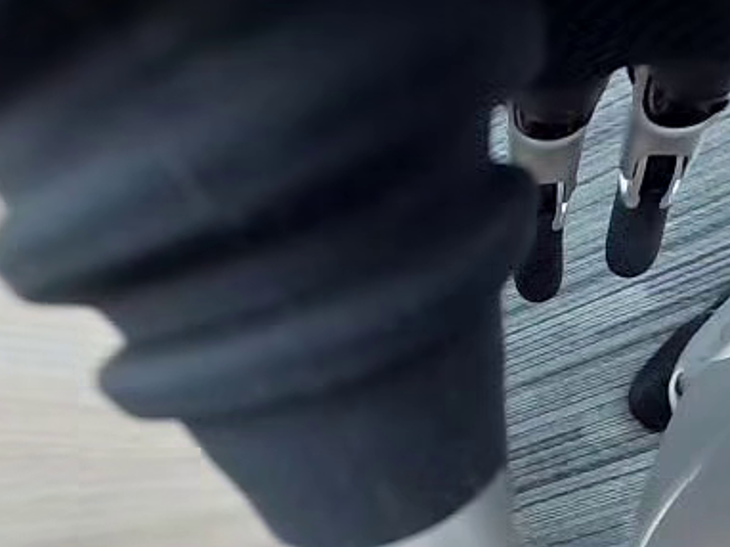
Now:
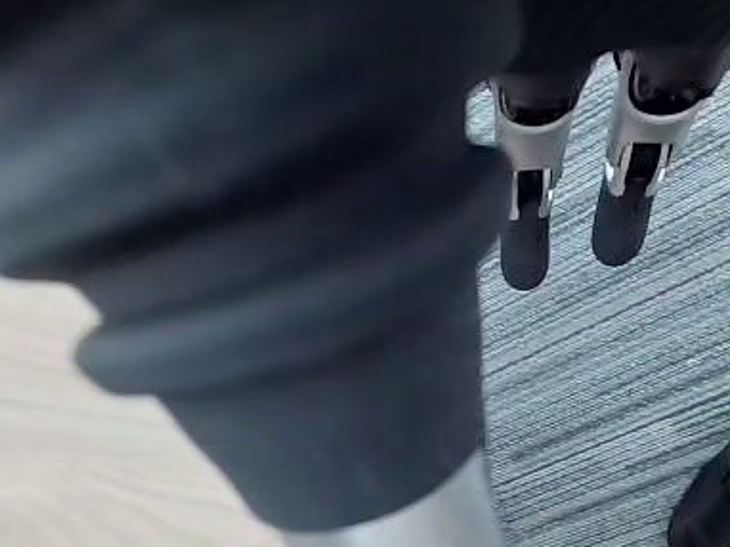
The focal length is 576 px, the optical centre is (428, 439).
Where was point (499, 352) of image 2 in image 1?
hidden
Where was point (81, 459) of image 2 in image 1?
hidden
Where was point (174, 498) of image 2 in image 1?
hidden
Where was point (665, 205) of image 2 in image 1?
hidden
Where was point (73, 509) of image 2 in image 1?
hidden
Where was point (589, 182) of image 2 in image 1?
hidden
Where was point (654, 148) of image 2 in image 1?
on the gripper
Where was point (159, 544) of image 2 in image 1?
hidden
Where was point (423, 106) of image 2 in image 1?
on the gripper
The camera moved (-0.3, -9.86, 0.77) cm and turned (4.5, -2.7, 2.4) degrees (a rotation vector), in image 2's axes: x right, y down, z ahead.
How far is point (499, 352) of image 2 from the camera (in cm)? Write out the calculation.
Same point in image 1: hidden, so can't triangulate
Estimated depth: about 62.5 cm
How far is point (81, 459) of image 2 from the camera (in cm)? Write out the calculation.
Same point in image 1: hidden, so can't triangulate
Estimated depth: about 28.0 cm
